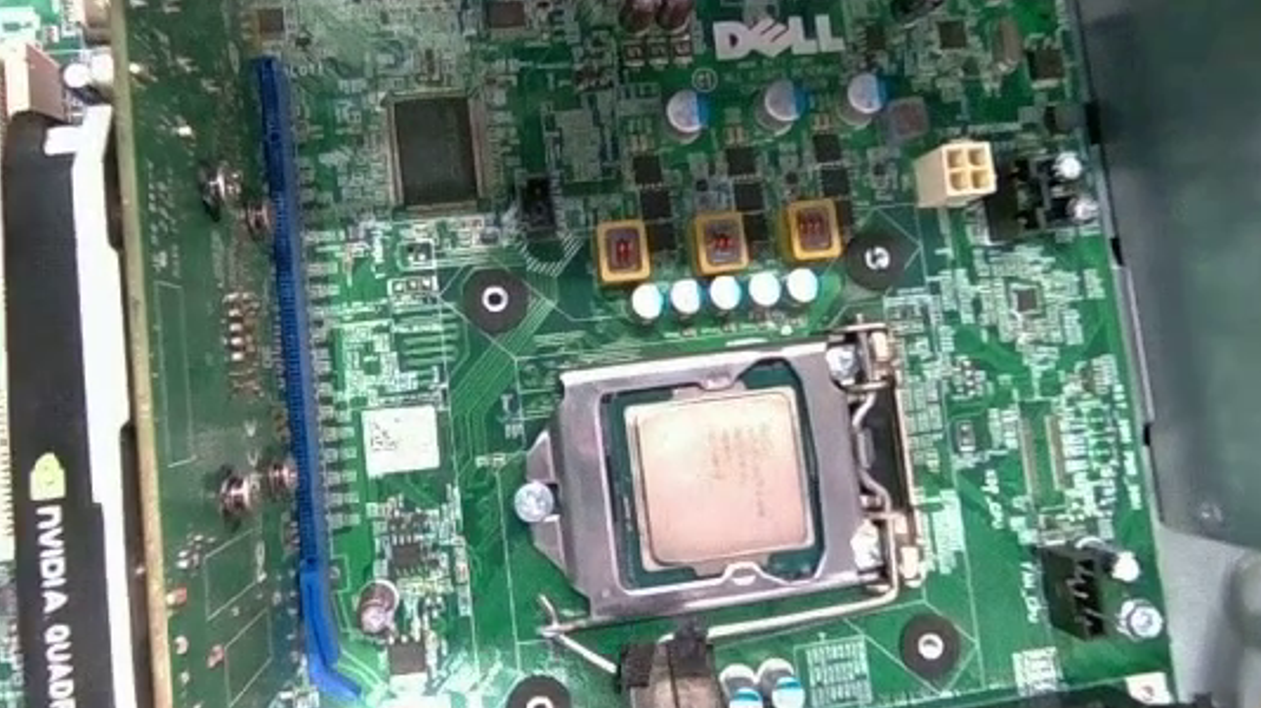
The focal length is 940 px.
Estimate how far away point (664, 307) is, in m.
0.175
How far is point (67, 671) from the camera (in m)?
0.096
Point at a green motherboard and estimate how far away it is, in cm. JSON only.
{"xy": [556, 206], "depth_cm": 17.7}
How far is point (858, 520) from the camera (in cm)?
17.6
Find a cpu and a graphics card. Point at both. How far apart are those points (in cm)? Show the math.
Cpu: at (723, 484), depth: about 17.1 cm
Graphics card: at (60, 489), depth: about 9.7 cm
Offset in the image plane: about 8.1 cm
Depth offset = 17.1 - 9.7 = 7.4 cm
Distance = sqrt(offset in the image plane^2 + depth offset^2) = sqrt(8.1^2 + 7.4^2) = 11.0 cm
